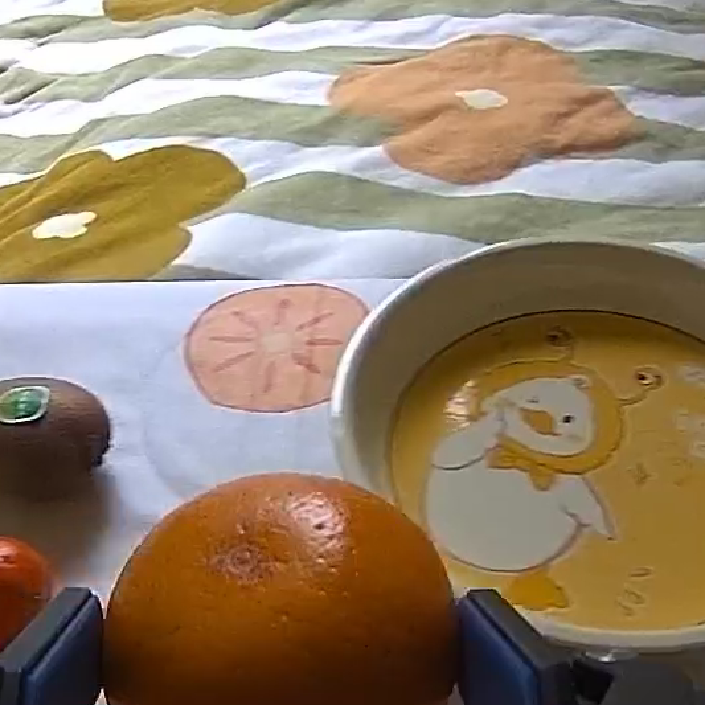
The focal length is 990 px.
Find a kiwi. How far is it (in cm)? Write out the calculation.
Position in the image: (31, 427)
Edges: (32, 377), (32, 503)
Size in the image = 503 - 377 = 126 px
Physical size ≈ 4.7 cm
Depth = focal length * physical size / size in the image = 990 * 4.7 / 126 = 36.9 cm
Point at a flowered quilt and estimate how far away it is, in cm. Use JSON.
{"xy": [127, 117], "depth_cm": 94.6}
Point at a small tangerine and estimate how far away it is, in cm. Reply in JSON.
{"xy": [1, 586], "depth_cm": 31.0}
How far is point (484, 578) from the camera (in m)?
0.32
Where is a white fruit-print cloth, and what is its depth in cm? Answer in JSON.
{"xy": [259, 355], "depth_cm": 42.1}
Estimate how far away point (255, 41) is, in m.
1.05
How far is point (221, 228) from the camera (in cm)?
76.5
